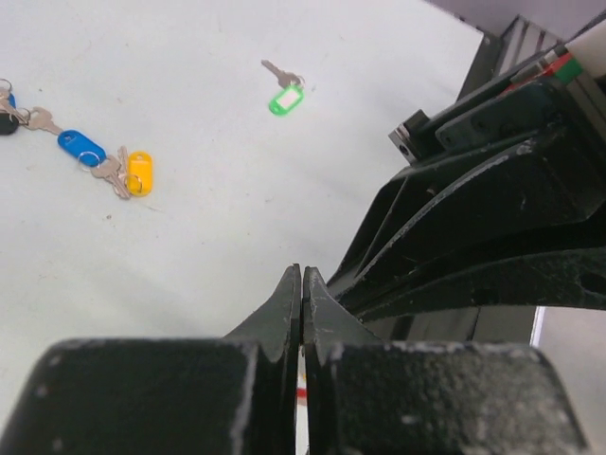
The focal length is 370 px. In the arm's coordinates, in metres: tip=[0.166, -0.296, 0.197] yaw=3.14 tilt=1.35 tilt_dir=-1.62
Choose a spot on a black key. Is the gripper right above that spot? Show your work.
Black key: at (9, 122)
Going straight down, the gripper lands at: (260, 347)
Error right in the picture ≈ -0.242 m
Error up in the picture ≈ 0.192 m
Picture right, in the arm's axes = (cos(yaw), sin(yaw)) = (cos(3.14), sin(3.14)) = (-1.000, 0.002)
Picture up, in the arm's axes = (-sin(yaw), cos(yaw)) = (-0.002, -1.000)
Move = error right × picture right + error up × picture up = -0.242 × (-1.000, 0.002) + 0.192 × (-0.002, -1.000) = (0.242, -0.192) m
Goal = tip + move = (0.166, -0.296) + (0.242, -0.192) = (0.408, -0.488) m
Length of the move = √(0.242² + (-0.192)²) = 0.309 m
Lined up (within 0.02 m)? 0.309 ≥ 0.02, so no
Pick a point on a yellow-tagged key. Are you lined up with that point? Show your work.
Yellow-tagged key: at (139, 177)
Going straight down, the gripper lands at: (260, 347)
Error right in the picture ≈ -0.120 m
Error up in the picture ≈ 0.146 m
Picture right, in the arm's axes = (cos(yaw), sin(yaw)) = (cos(3.14), sin(3.14)) = (-1.000, 0.002)
Picture up, in the arm's axes = (-sin(yaw), cos(yaw)) = (-0.002, -1.000)
Move = error right × picture right + error up × picture up = -0.120 × (-1.000, 0.002) + 0.146 × (-0.002, -1.000) = (0.120, -0.146) m
Goal = tip + move = (0.166, -0.296) + (0.120, -0.146) = (0.286, -0.442) m
Length of the move = √(0.120² + (-0.146)²) = 0.189 m
Lined up (within 0.02 m)? 0.189 ≥ 0.02, so no
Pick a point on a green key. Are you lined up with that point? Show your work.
Green key: at (285, 101)
Going straight down, the gripper lands at: (260, 347)
Error right in the picture ≈ 0.015 m
Error up in the picture ≈ 0.270 m
Picture right, in the arm's axes = (cos(yaw), sin(yaw)) = (cos(3.14), sin(3.14)) = (-1.000, 0.002)
Picture up, in the arm's axes = (-sin(yaw), cos(yaw)) = (-0.002, -1.000)
Move = error right × picture right + error up × picture up = 0.015 × (-1.000, 0.002) + 0.270 × (-0.002, -1.000) = (-0.016, -0.270) m
Goal = tip + move = (0.166, -0.296) + (-0.016, -0.270) = (0.150, -0.566) m
Length of the move = √((-0.016)² + (-0.270)²) = 0.270 m
Lined up (within 0.02 m)? 0.270 ≥ 0.02, so no
